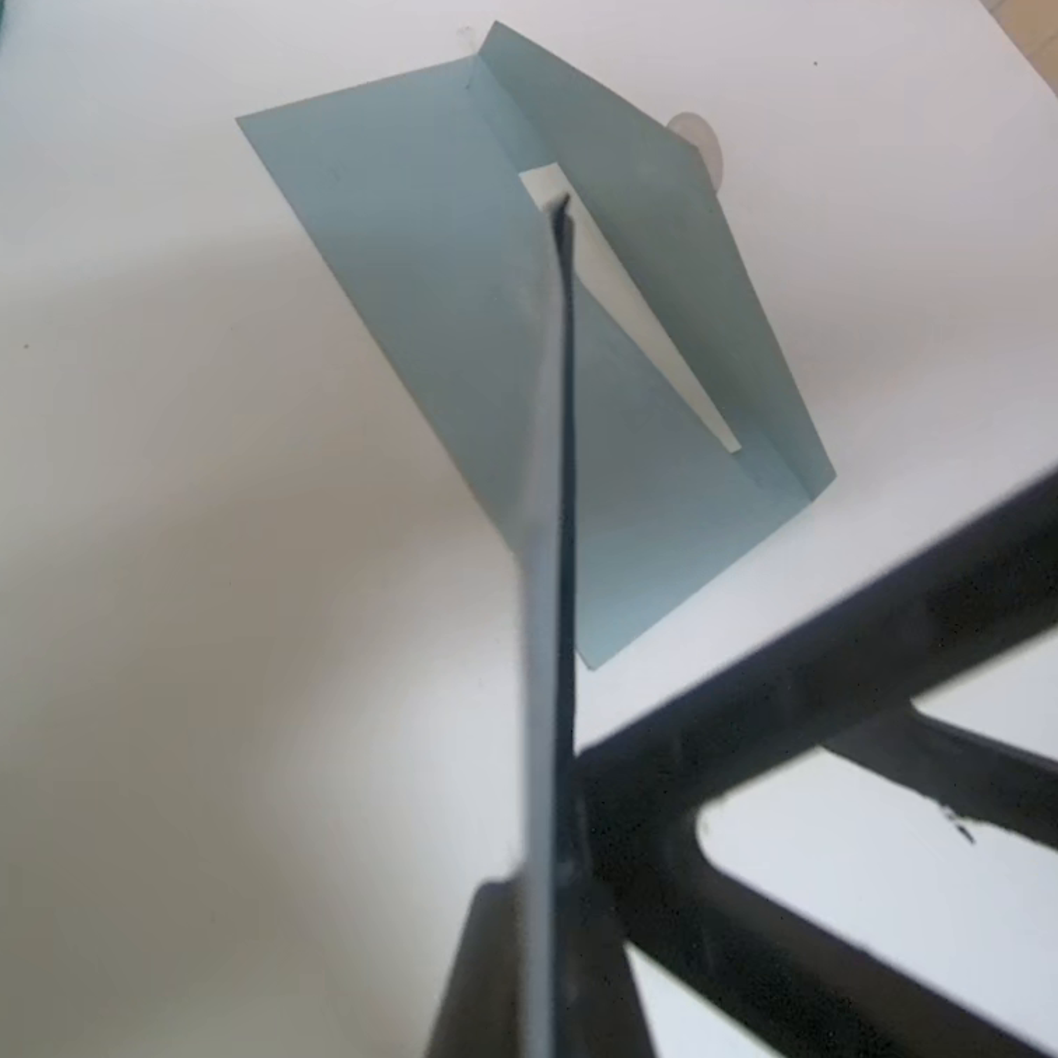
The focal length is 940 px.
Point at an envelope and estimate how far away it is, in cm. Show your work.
Position in the image: (420, 167)
Endpoints: (421, 70), (737, 559)
Size in pixels = sqrt((737 - 421)**2 + (559 - 70)**2) = 582 px
Physical size ~ 21.8 cm
Depth = focal length * physical size / size in pixels = 940 * 21.8 / 582 = 35.2 cm
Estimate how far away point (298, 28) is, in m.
0.368
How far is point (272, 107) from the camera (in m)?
0.344
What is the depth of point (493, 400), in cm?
31.4
